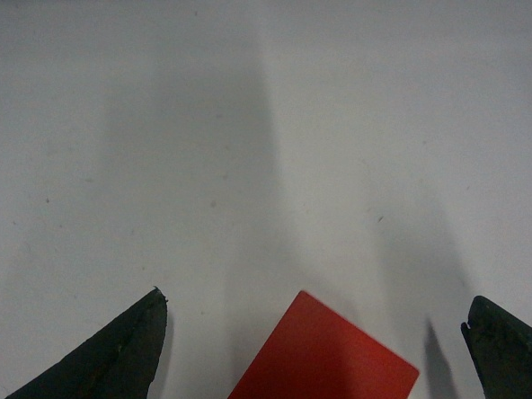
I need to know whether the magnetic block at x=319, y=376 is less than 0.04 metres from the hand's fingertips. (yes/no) yes
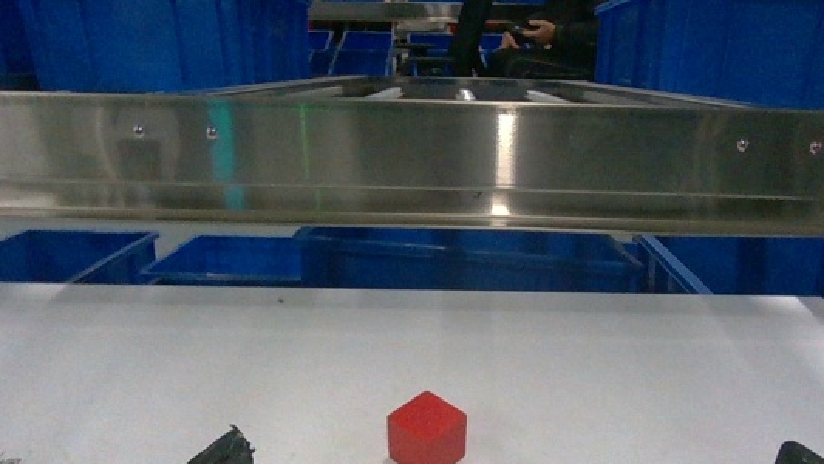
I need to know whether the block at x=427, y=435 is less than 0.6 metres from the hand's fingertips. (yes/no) yes
